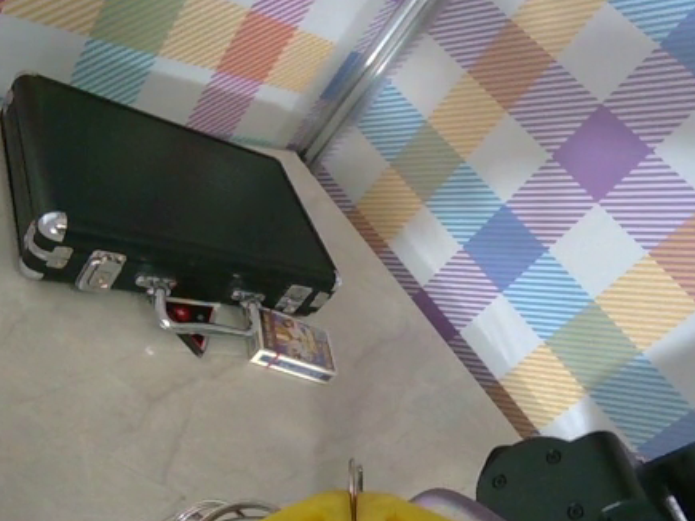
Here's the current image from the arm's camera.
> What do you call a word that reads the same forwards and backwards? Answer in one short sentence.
It is called a palindrome.
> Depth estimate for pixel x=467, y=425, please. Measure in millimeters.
723
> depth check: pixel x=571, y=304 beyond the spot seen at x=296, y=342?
Yes
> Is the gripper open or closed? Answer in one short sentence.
It can't be told from this view, as no pair of gripper jaws is clearly visible.
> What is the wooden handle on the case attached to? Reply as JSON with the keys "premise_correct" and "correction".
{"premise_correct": false, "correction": "The handle is shiny metal, not wood, and it is attached to the side of the case."}
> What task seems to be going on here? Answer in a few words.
Possibly handling the case; it's unclear.
